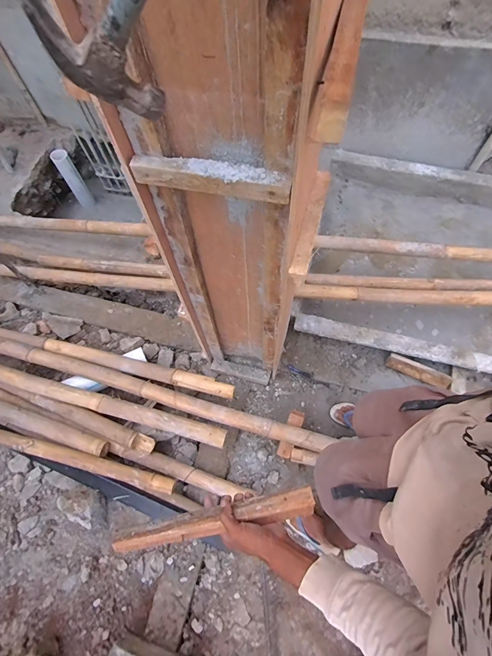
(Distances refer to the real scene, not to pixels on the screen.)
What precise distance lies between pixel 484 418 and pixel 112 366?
4.593 feet

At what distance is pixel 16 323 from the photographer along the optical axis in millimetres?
1810

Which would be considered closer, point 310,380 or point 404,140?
point 310,380

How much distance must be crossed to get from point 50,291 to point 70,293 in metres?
0.146

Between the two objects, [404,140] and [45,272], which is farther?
[404,140]

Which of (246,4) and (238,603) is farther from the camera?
(238,603)

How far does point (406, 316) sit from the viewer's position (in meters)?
1.724

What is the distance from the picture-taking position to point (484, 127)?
1.776m

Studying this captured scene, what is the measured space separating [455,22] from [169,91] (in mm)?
1715

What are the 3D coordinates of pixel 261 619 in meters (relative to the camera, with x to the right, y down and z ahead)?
(0.055, 1.068, 1.194)

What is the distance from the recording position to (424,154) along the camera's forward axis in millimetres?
1953

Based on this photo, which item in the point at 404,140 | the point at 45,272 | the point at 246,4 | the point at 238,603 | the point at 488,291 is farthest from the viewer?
the point at 404,140

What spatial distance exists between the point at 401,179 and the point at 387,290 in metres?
0.881

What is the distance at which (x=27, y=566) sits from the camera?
1.301m

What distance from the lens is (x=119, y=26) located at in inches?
9.40

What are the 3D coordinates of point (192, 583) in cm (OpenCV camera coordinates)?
(-20.8, 100.2, 127.9)

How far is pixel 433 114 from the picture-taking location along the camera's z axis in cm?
176.6

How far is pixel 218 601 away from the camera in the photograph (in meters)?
1.258

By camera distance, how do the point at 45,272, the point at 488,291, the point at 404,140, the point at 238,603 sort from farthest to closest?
the point at 404,140
the point at 45,272
the point at 488,291
the point at 238,603

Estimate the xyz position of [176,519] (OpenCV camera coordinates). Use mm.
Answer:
(-119, 329, 559)

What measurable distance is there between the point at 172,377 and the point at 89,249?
3.842ft

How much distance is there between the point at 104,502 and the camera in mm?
1343

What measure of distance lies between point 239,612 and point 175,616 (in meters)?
0.244
